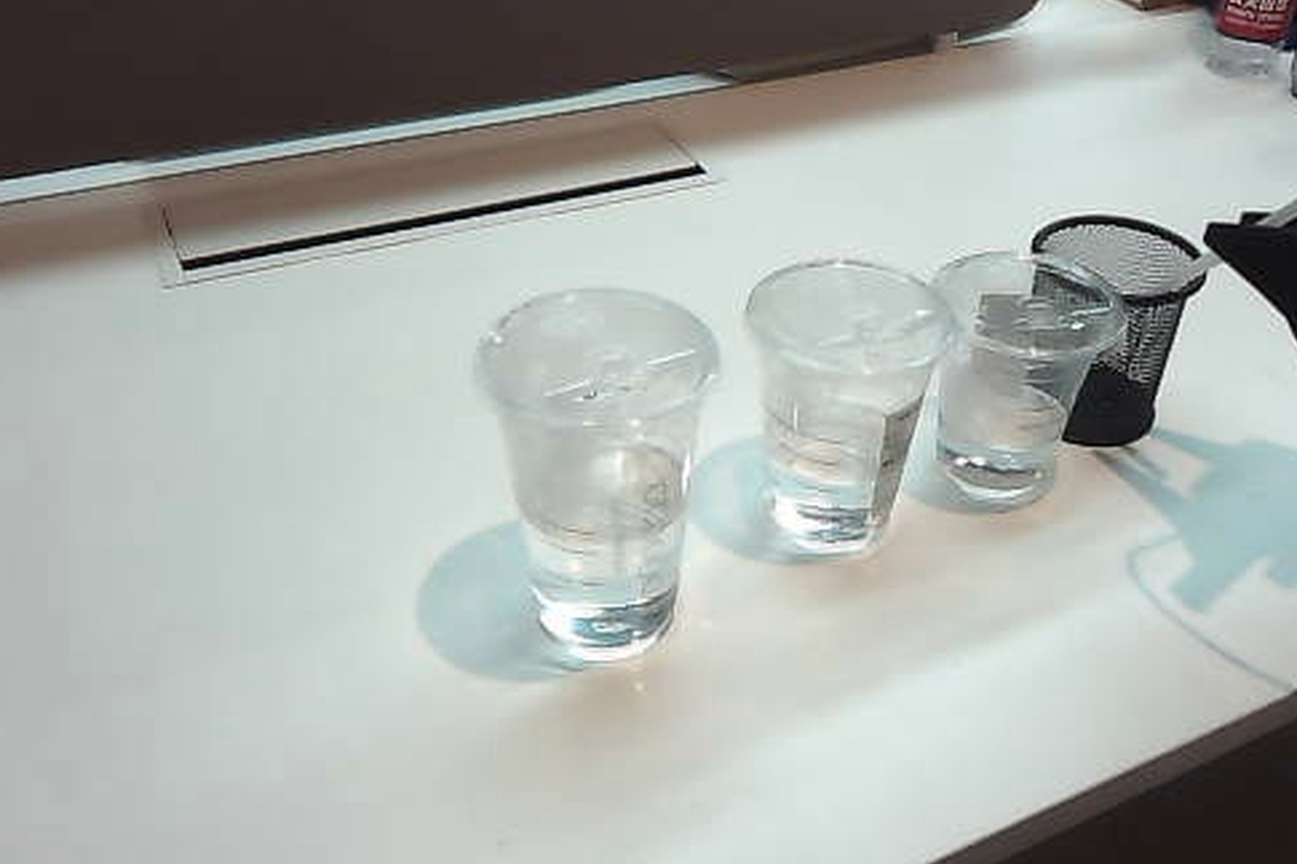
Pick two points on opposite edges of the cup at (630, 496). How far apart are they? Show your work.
True size ≈ 15.8 cm
Edges: (578, 289), (665, 629)
Apparent size = √((665 - 578)² + (629 - 289)²) = 351 px
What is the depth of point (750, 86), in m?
1.061
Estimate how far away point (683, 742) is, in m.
0.513
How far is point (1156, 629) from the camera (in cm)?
57.5
